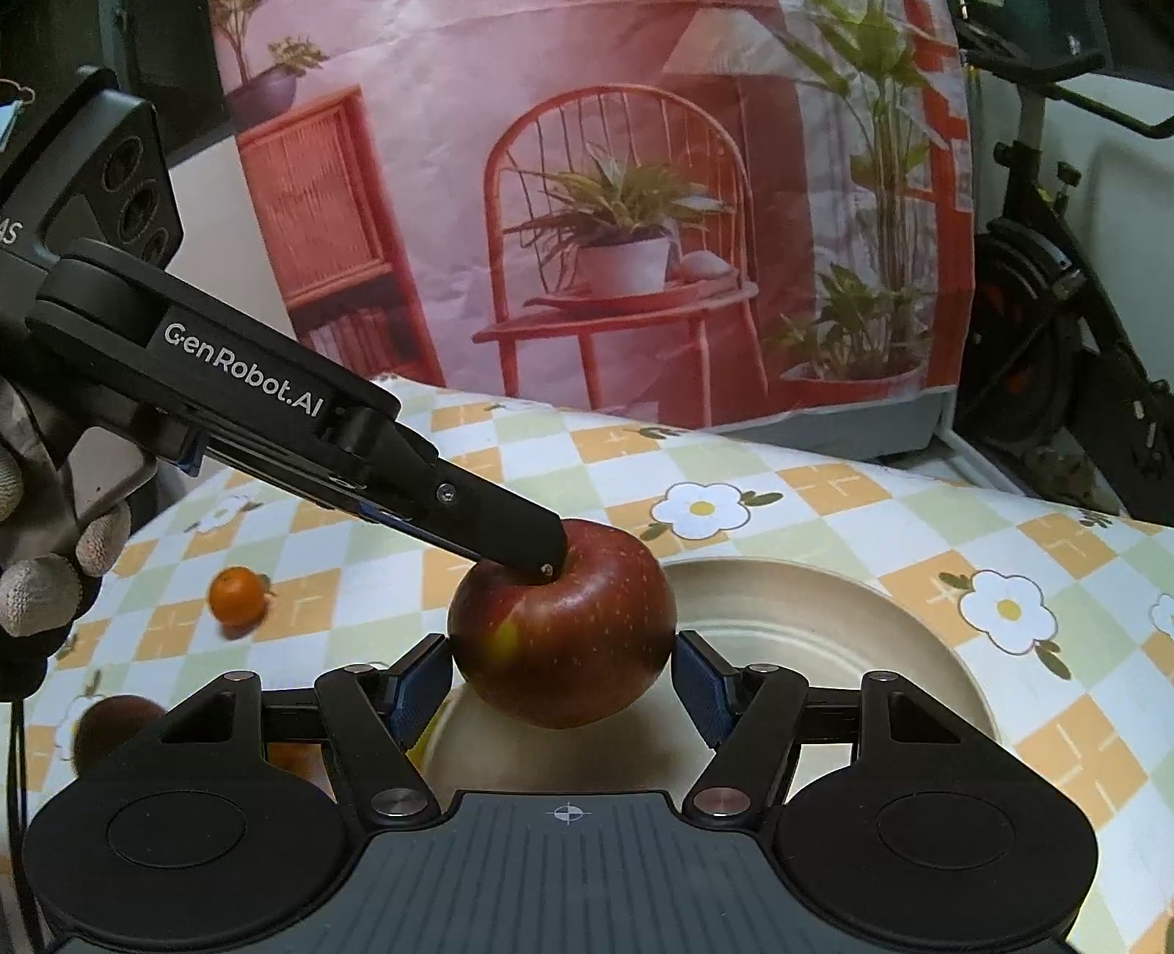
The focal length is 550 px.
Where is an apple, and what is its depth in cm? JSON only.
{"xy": [562, 635], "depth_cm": 12.5}
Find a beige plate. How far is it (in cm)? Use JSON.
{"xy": [844, 632], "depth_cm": 19.3}
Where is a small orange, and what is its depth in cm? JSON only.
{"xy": [237, 595], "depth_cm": 27.6}
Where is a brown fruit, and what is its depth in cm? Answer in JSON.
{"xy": [118, 723], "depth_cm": 15.4}
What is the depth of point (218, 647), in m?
0.274
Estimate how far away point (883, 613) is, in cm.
18.4
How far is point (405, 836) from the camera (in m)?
0.050
